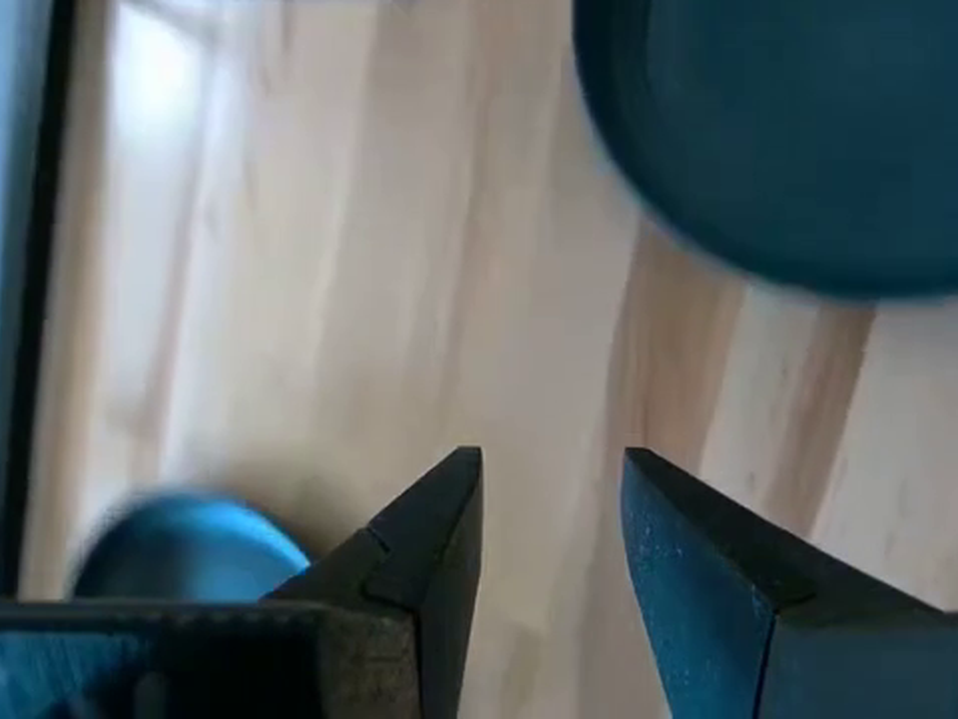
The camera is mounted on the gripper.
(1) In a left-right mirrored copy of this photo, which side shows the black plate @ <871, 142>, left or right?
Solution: left
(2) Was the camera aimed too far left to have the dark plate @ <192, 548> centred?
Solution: no
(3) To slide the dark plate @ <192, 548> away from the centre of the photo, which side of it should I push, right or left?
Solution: right
